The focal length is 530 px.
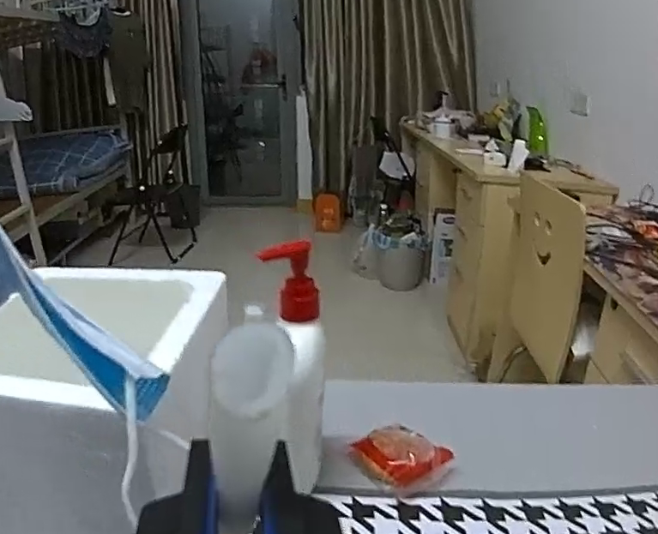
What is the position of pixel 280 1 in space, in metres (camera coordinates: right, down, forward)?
(-0.277, -1.960, 3.517)

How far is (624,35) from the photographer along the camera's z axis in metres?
1.568

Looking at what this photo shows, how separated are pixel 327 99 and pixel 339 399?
334.6 cm

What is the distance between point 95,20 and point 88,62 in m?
1.040

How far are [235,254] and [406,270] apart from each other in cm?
103.3

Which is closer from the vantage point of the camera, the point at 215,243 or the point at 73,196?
the point at 73,196

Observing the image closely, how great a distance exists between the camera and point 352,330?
2.230 meters

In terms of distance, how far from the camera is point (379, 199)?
330.7 cm

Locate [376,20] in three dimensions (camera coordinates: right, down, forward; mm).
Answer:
(387, -1736, 3425)

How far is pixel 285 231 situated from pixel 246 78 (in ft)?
4.054

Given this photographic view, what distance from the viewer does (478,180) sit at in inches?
69.44

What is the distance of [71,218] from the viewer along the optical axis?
9.764 feet

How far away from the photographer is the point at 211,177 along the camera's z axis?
3980 millimetres

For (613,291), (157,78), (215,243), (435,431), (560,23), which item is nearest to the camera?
(435,431)

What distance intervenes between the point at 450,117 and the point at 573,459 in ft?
8.476

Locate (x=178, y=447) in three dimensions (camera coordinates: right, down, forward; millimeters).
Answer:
(-84, 103, 279)

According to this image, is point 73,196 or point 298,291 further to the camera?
point 73,196

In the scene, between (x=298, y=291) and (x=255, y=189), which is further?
(x=255, y=189)

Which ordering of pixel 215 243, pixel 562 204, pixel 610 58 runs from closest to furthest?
pixel 562 204 → pixel 610 58 → pixel 215 243

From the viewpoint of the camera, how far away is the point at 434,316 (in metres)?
2.367

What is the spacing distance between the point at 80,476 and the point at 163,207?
329.9cm

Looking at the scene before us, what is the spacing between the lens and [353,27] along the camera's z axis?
11.239ft

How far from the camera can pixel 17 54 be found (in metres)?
3.329
